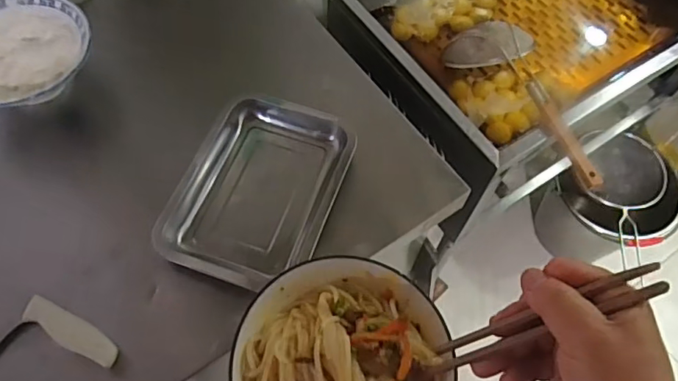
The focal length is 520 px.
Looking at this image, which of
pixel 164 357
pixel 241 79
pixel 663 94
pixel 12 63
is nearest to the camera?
pixel 164 357

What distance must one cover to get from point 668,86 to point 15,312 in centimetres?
139.7

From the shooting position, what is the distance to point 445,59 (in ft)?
3.392

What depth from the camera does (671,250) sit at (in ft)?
4.943

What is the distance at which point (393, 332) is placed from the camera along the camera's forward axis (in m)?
0.335

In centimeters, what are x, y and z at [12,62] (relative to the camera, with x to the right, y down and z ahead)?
(-45.0, -17.6, 71.7)

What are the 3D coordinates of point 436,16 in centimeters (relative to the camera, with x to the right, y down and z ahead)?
(19.9, -35.4, 105.9)

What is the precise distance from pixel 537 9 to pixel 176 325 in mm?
955

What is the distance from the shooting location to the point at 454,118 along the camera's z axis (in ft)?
2.846

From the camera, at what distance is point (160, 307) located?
0.602 meters

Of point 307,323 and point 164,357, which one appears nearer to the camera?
point 307,323

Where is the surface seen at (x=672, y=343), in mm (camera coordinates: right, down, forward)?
(930, 427, 1448)

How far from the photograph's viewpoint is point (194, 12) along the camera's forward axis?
0.894m

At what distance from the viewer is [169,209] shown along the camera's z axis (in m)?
0.626

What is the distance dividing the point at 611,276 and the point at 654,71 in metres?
0.798

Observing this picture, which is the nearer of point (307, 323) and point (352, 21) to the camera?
point (307, 323)

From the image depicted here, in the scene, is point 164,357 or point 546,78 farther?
point 546,78

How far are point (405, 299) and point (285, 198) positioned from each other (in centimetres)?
31.7

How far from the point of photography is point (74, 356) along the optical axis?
55.5cm

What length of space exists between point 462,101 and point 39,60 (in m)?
0.685

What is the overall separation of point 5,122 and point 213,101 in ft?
1.105

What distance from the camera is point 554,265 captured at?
32.6cm

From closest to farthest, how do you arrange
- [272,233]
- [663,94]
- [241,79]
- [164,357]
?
1. [164,357]
2. [272,233]
3. [241,79]
4. [663,94]
